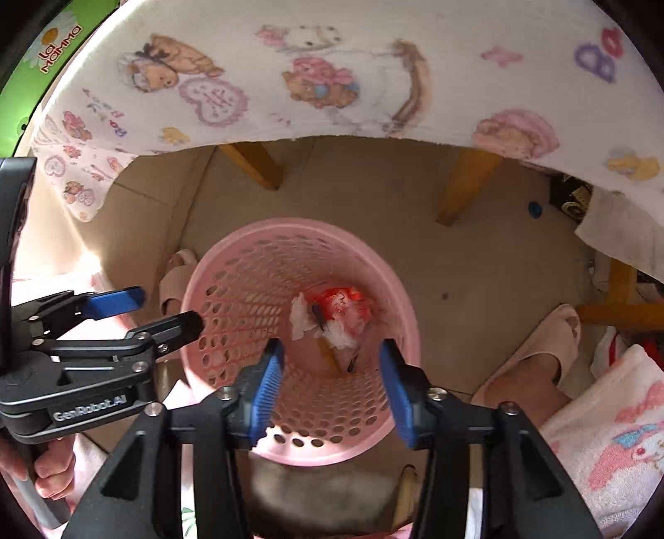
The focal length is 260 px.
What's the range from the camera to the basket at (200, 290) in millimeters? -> ~248 millimeters.
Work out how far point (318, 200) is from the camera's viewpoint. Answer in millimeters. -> ~450 millimeters.
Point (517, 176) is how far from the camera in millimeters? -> ~370 millimeters.
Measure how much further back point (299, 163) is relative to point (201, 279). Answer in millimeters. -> ~223 millimeters.
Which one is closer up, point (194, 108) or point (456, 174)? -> Point (194, 108).
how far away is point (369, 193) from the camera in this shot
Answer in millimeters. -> ~432 millimeters.
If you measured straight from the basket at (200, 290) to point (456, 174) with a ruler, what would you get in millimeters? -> ~321 millimeters.
